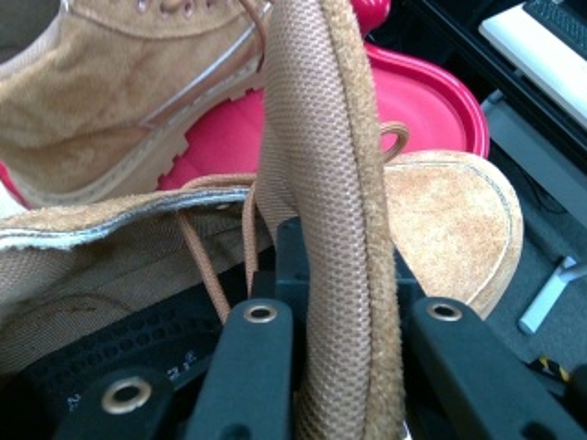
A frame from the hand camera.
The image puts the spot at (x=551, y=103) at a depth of 1120 millimeters.
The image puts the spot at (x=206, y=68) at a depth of 221 millimeters.
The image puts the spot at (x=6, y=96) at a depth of 160 millimeters.
